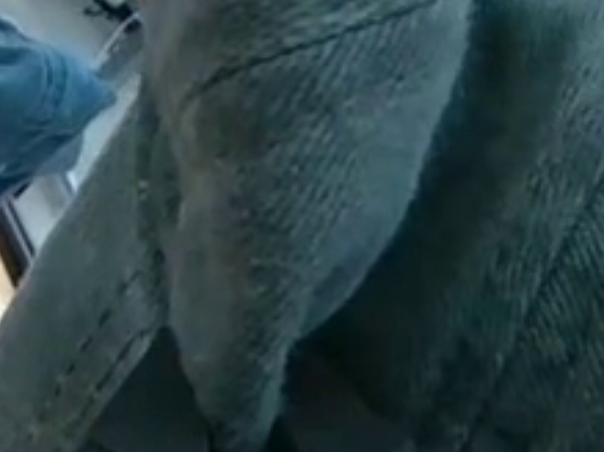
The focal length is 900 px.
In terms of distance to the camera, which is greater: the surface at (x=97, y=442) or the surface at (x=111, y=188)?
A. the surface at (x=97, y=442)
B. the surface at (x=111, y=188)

B

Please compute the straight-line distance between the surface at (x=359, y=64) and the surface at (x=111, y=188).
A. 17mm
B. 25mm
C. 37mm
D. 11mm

C

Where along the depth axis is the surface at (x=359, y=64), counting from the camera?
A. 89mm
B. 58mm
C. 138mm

A

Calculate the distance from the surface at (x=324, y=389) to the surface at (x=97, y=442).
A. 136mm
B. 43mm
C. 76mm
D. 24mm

D

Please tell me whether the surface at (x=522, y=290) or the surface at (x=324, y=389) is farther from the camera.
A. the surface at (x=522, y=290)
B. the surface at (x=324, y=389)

A

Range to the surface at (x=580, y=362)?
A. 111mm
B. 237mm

A

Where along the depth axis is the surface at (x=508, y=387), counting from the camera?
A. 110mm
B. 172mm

A

